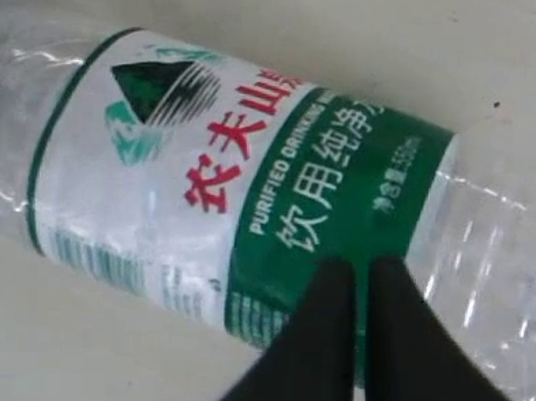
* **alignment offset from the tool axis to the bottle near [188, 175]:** left 1.7 in, then up 0.1 in
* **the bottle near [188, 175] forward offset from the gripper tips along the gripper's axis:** 2.1 in
